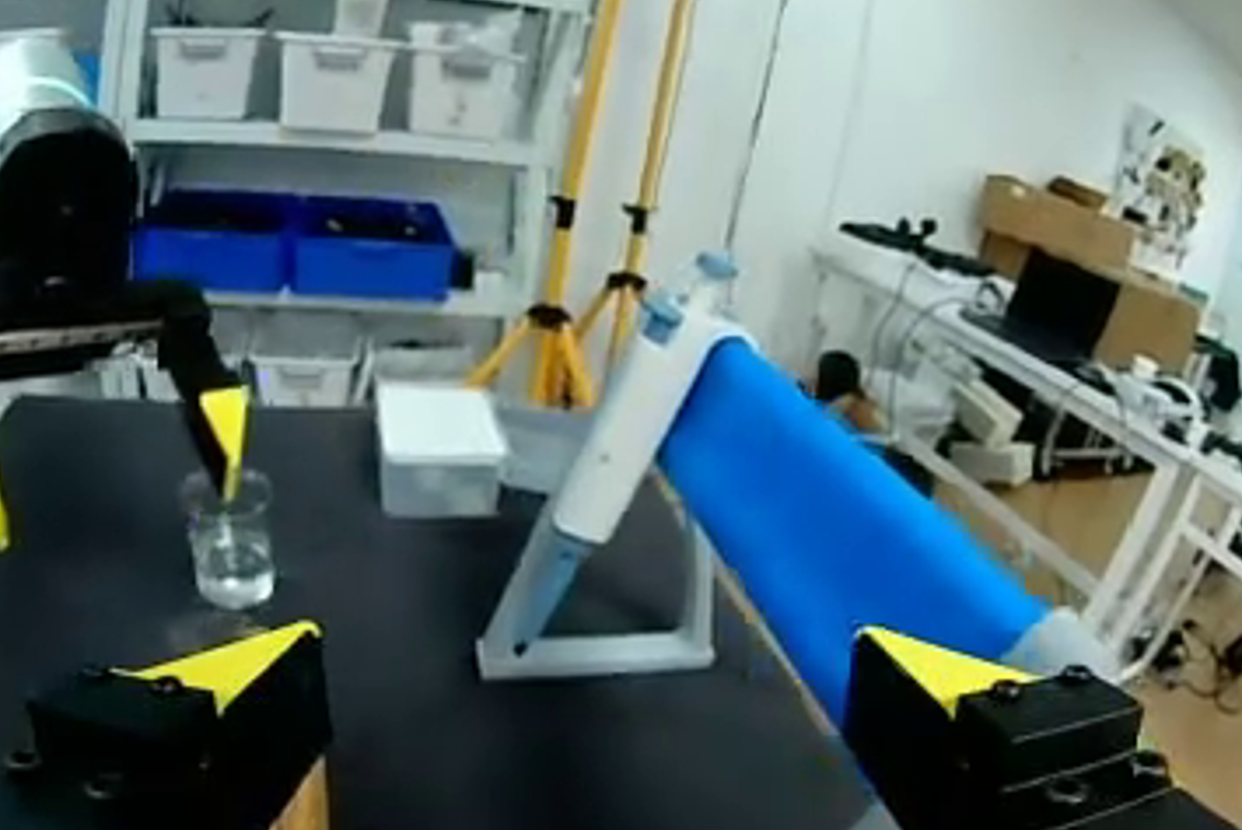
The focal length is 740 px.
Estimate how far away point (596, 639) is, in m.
0.49
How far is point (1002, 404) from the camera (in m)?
2.74
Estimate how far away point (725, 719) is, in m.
0.45
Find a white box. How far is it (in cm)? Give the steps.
Position in the image: (442, 450)
Opposite edges: (379, 450), (505, 450)
Size in pixels = 505 − 379 = 126 px
True size ≈ 10.6 cm
Depth = focal length × true size ÷ size in pixels = 740 × 10.6 ÷ 126 = 62.3 cm
